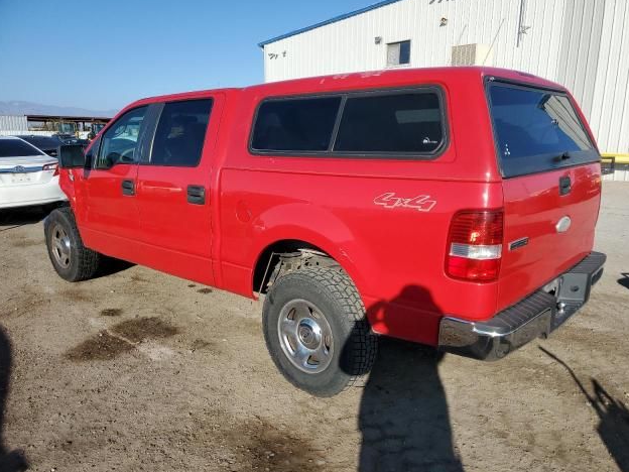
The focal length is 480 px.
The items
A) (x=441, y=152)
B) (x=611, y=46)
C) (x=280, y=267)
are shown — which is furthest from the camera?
(x=611, y=46)

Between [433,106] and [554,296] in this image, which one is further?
[554,296]

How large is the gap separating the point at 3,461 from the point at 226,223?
1.87 metres

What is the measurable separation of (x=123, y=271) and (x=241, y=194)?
3.17 metres

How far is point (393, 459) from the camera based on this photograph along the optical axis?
2.54 meters

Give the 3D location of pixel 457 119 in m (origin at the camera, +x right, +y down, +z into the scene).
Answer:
(0.72, -0.59, 2.45)

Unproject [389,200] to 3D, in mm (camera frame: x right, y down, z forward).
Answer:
(399, -191, 2571)

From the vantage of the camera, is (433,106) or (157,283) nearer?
(433,106)

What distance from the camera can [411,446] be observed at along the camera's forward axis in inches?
104

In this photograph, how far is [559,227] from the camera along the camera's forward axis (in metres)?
2.86

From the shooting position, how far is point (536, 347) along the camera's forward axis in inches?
148

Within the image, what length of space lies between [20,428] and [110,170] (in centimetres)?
235

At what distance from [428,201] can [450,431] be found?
1357mm

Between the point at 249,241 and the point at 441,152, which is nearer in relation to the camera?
the point at 441,152

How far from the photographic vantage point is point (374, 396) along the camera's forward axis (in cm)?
313

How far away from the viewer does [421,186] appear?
2467mm

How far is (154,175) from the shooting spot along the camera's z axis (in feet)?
13.0

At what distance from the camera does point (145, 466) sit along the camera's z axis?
2511 mm

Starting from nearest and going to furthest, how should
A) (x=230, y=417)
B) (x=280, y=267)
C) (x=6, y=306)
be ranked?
1. (x=230, y=417)
2. (x=280, y=267)
3. (x=6, y=306)

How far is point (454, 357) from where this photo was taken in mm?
3664

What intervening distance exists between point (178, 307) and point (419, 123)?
3127 mm

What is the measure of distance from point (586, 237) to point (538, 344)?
0.95 metres

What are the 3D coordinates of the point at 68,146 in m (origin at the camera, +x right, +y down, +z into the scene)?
(-2.33, -0.84, 4.59)
